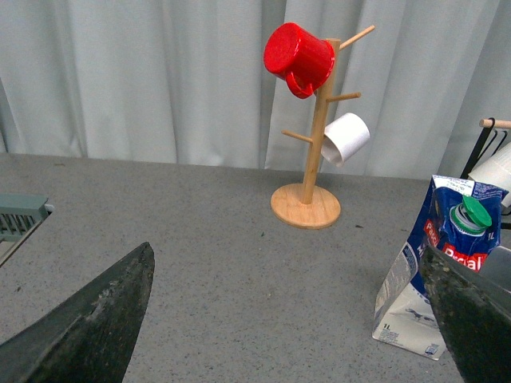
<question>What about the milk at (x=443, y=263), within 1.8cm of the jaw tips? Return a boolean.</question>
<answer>false</answer>
